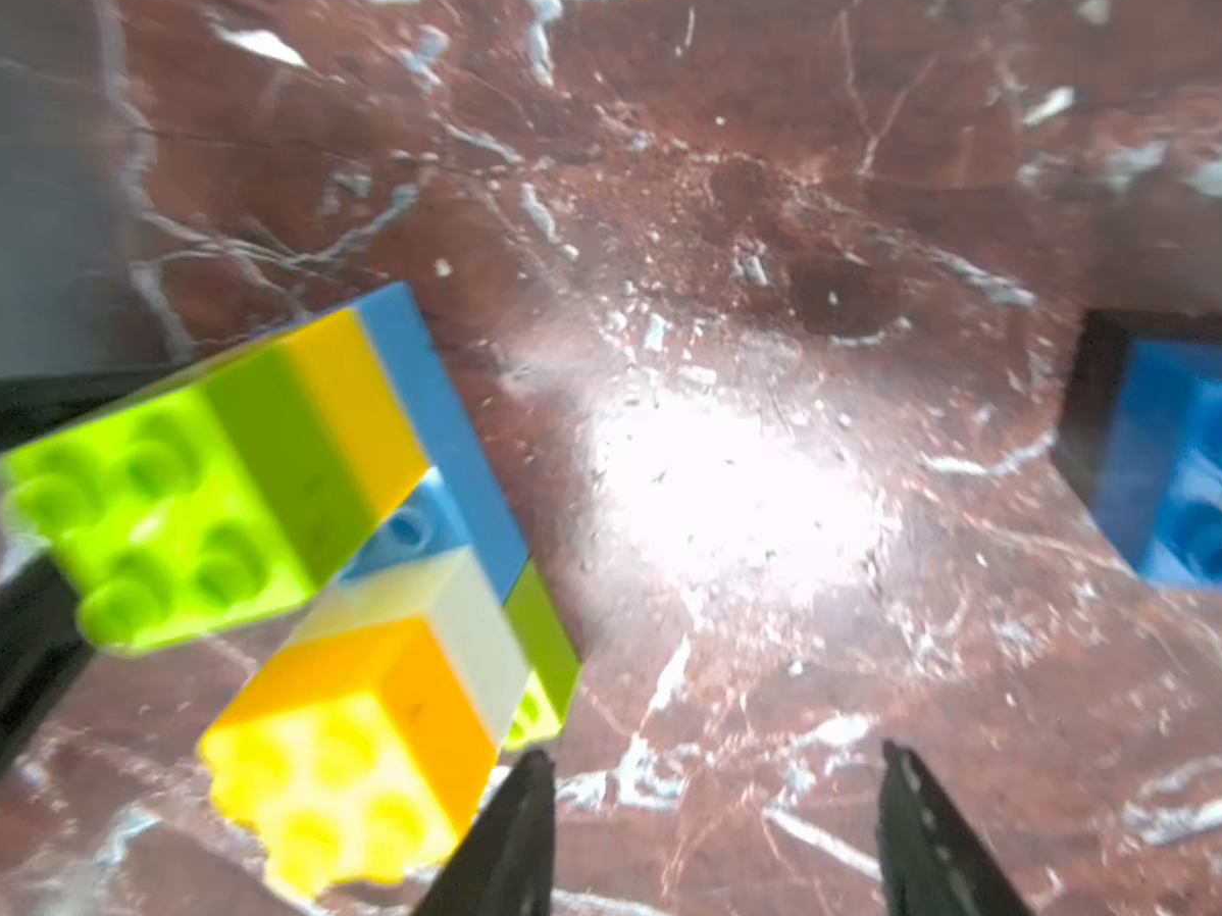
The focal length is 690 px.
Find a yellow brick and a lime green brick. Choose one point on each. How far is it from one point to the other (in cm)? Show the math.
Yellow brick: at (352, 756), depth: about 10.4 cm
Lime green brick: at (195, 506), depth: about 9.1 cm
Offset across the image: about 4.0 cm
Depth offset = 10.4 - 9.1 = 1.3 cm
Total distance = sqrt(offset across the image^2 + depth offset^2) = sqrt(4.0^2 + 1.3^2) = 4.2 cm
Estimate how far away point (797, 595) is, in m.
0.160
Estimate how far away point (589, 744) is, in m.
0.179
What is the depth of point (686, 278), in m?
0.136
